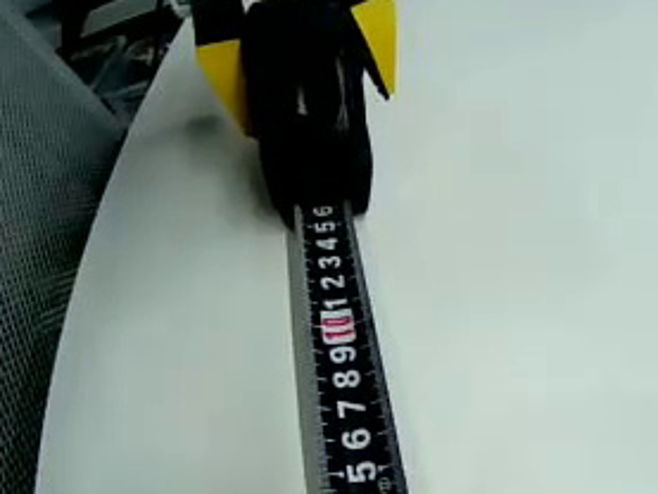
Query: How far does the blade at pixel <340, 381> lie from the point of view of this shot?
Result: 0.144m
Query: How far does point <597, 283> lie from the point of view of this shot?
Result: 0.176m
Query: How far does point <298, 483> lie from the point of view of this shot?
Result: 0.137m
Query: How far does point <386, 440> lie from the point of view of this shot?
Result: 0.130m
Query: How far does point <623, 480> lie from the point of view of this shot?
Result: 0.121m
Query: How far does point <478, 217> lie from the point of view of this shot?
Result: 0.208m
